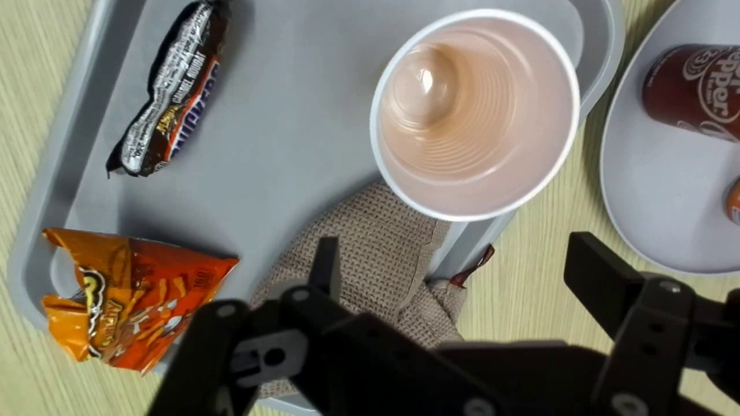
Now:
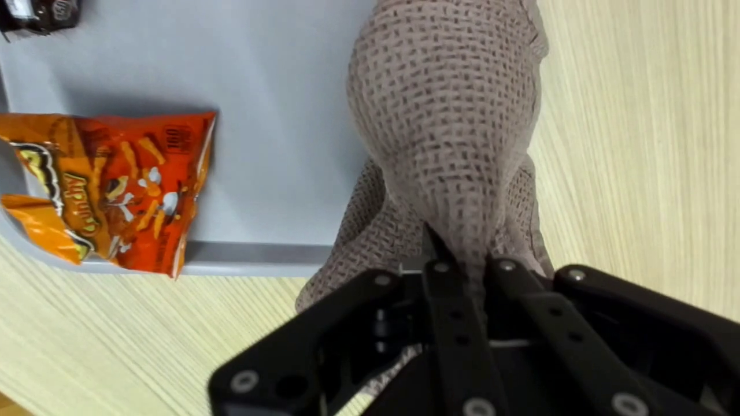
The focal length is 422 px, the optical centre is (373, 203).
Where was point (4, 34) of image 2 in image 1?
[109, 173]
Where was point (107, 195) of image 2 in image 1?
[131, 318]
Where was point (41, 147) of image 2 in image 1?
[100, 275]
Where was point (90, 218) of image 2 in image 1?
[110, 336]
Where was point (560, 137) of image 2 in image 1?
hidden
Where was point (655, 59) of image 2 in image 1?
[577, 325]
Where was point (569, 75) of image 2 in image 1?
[513, 316]
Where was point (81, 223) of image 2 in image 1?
[101, 340]
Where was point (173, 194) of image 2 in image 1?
[178, 317]
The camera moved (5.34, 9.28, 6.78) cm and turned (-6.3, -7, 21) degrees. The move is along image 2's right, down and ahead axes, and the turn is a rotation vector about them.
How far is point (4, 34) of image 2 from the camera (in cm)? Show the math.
Same point in image 1: (109, 173)
Lens distortion: small
Corrected for the turn = (109, 173) rotated by (6.3, 7, -21) degrees = (173, 212)
Parallax in y = 212 - 34 = 178 px
Pixels from centre = 212 - 203 = 9 px
Depth = (focal length * move down - pixels from centre * move ahead) / parallax = (422 * 9.28 - 9 * 6.78) / 178 = (3916.16 - 61.02) / 178 = 3855.14 / 178 = 21.7 cm
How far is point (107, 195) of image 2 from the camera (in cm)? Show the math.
Same point in image 1: (131, 318)
Lens distortion: small
Corrected for the turn = (131, 318) rotated by (6.3, 7, -21) degrees = (244, 329)
Parallax in x = 244 - 107 = 137 px
Pixels from centre = 244 - 373 = -129 px
Depth = (focal length * move right - pixels from centre * move ahead) / parallax = (422 * 5.34 - (-129) * 6.78) / 137 = (2253.48 - (-874.62)) / 137 = 3128.1 / 137 = 22.8 cm
